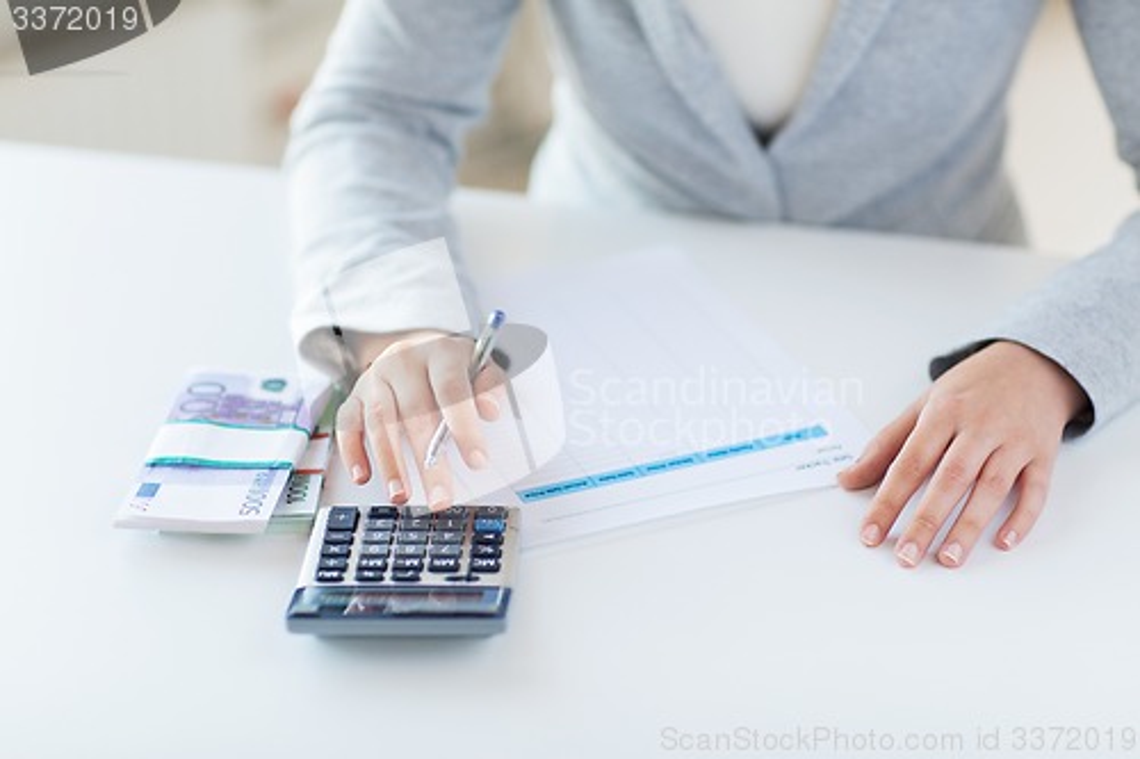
Tell me the distance between the stack of euro banknote located at [231, 459] and the pen located at [473, 374]. Report lengths in feet. Estimated: 0.5 ft.
Guess how far the stack of euro banknote located at [231, 459] is from the lens. Report lengths in feet. Somewhere near 3.9 ft.
How far do you reckon the document on table located at [666, 400] is from the calculator located at [406, 573]? Report lengths in feet. roughly 0.8 ft
Which is further into the scene, the calculator display screen located at [400, 602] or the document on table located at [666, 400]? The document on table, I'd say.
I'd like to know which is nearer the camera: point [992, 21] or the calculator located at [406, 573]. The calculator located at [406, 573], by the look of it.
What distance is the pen located at [473, 374] from the camera at? Report lengths in feet. Maybe 4.0 ft.
Say the depth of point [1088, 415]. Report lengths in feet. I'd estimate 4.0 ft.
Find the distance between point [1077, 634] and the camera. Report lengths in feet. 3.6 ft.
